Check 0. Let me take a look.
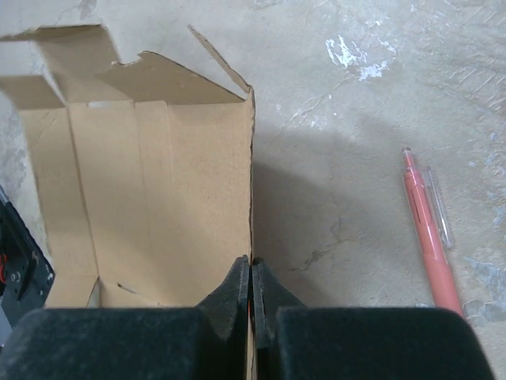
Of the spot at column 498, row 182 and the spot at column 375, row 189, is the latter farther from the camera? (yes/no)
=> yes
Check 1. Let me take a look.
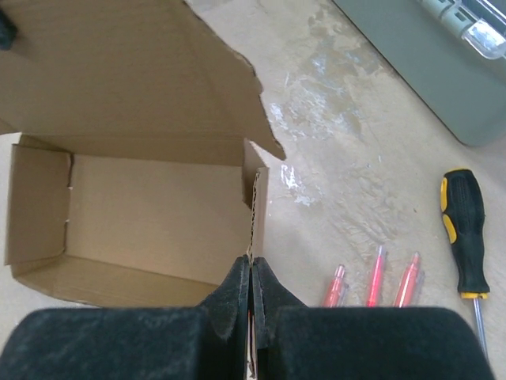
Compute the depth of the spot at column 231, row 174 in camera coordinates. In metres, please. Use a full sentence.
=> The depth at the spot at column 231, row 174 is 0.243 m.
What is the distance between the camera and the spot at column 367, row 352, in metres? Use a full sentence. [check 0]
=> Looking through the camera, the spot at column 367, row 352 is about 0.032 m away.
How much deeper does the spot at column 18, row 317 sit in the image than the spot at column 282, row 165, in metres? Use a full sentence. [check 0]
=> With the spot at column 282, row 165 set to zero depth, the spot at column 18, row 317 sits at 0.228 m.
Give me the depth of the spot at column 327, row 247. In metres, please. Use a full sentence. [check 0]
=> Along the camera's viewing axis, the spot at column 327, row 247 is 0.220 m out.
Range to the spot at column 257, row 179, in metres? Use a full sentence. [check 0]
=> The camera sees the spot at column 257, row 179 at a depth of 0.254 m.
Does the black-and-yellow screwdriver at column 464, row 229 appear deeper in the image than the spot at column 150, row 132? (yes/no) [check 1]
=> yes
